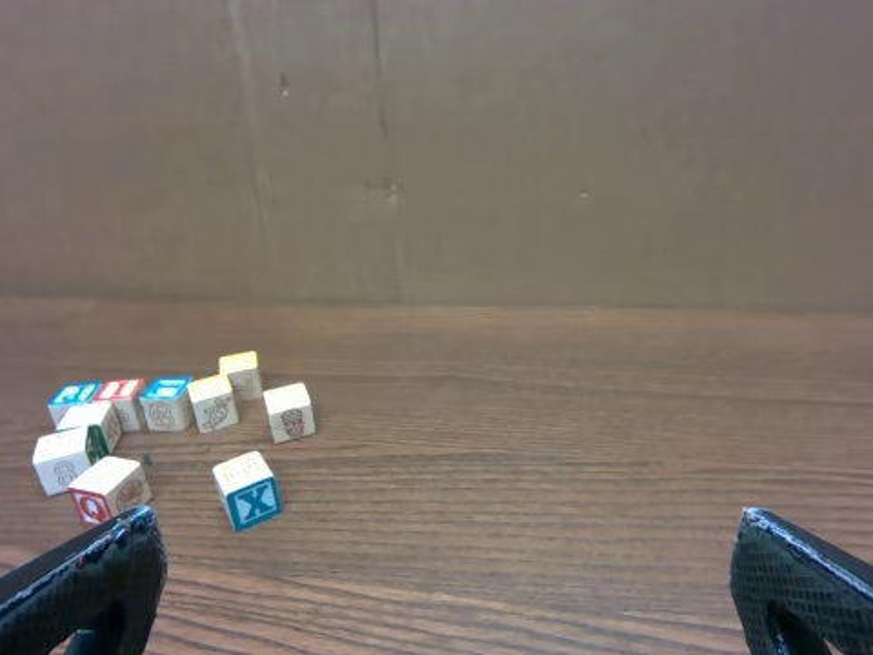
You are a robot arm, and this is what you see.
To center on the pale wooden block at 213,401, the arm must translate left.
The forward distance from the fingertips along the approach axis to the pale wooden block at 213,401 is 0.31m.
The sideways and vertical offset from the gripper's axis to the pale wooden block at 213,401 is 0.18m to the left and 0.17m down.
